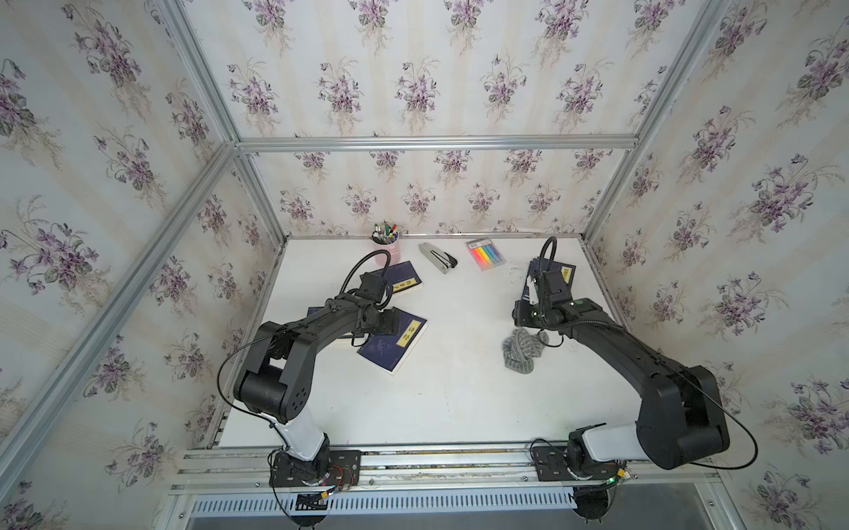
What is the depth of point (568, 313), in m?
0.617
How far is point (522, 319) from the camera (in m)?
0.802
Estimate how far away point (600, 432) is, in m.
0.613
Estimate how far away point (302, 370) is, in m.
0.476
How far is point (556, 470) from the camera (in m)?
0.742
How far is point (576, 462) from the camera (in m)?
0.670
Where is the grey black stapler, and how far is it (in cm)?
(443, 264), 112.1 cm
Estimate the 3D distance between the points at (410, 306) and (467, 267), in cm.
26.1
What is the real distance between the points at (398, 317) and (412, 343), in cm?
9.4
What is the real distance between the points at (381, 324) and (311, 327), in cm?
32.1
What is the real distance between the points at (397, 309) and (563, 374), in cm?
52.4
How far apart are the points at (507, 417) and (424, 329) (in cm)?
32.7
